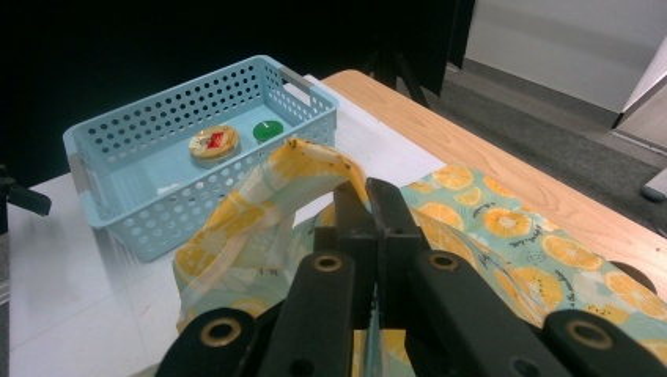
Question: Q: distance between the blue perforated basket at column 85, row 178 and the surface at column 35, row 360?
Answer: 177mm.

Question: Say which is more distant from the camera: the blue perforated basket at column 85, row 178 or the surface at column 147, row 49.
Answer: The surface at column 147, row 49.

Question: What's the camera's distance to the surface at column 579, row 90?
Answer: 1423mm.

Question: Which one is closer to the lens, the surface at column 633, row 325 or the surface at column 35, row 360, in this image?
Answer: The surface at column 633, row 325.

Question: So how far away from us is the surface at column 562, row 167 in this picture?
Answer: 1272mm.

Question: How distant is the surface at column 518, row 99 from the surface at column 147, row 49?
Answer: 1528mm.

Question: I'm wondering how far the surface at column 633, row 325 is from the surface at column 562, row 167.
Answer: 1193mm.

